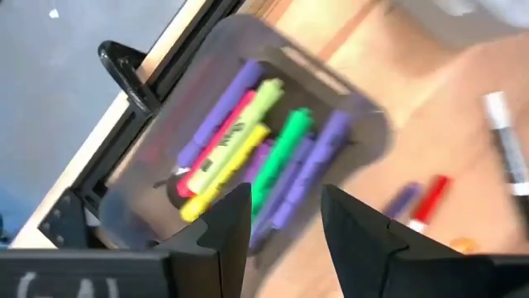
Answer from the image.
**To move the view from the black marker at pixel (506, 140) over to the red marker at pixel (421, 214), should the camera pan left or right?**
Left

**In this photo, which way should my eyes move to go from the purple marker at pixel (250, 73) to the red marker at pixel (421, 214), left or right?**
Right

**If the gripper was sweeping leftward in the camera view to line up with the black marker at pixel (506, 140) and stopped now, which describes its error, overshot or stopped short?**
Overshot

